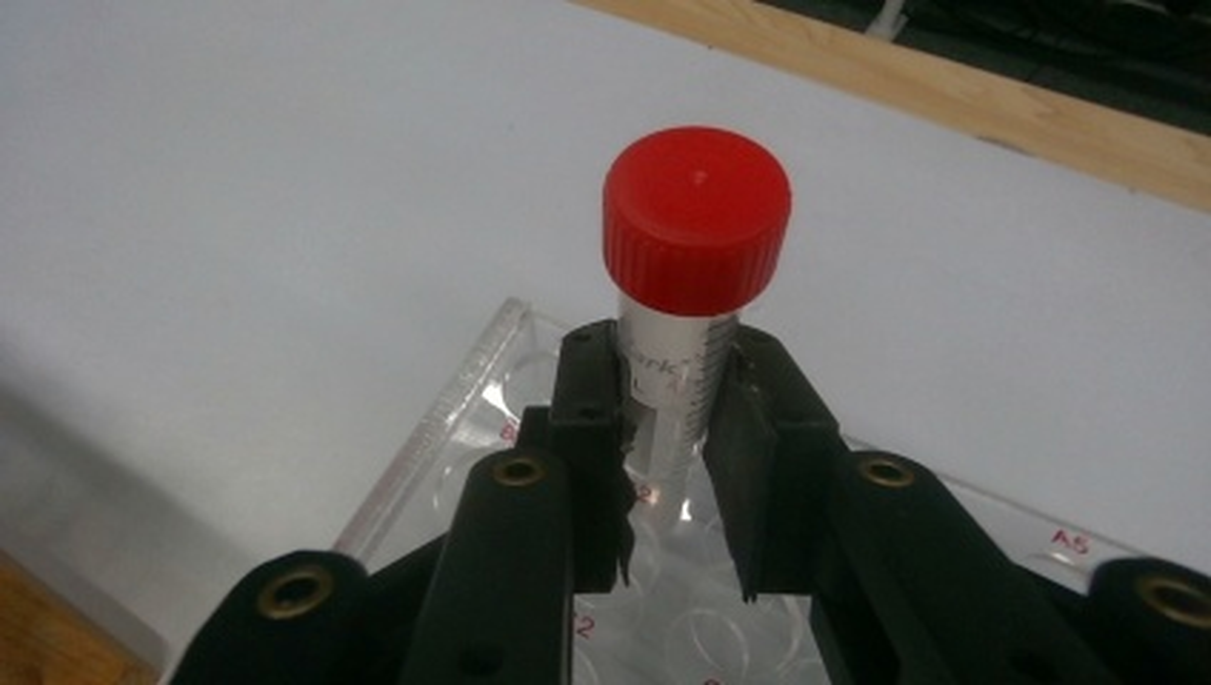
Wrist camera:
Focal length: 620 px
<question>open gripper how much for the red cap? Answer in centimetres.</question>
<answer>1.5 cm.</answer>
